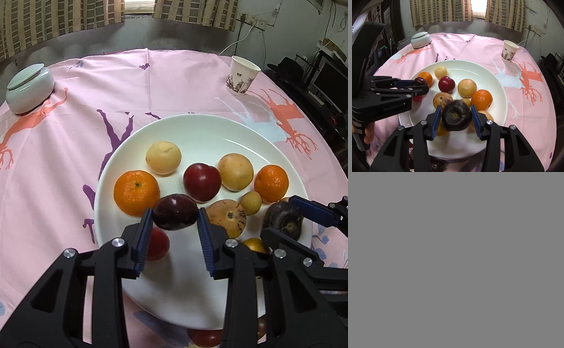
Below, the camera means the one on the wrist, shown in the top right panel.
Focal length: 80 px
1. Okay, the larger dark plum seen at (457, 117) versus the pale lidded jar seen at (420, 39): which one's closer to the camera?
larger dark plum
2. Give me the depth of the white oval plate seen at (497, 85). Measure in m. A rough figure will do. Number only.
0.18
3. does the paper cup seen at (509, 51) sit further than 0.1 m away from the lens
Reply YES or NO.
YES
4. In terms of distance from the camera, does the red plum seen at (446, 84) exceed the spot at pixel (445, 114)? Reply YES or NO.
YES
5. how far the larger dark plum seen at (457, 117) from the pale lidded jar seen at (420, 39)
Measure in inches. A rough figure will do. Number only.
19
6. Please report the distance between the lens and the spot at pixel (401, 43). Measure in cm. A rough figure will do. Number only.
78
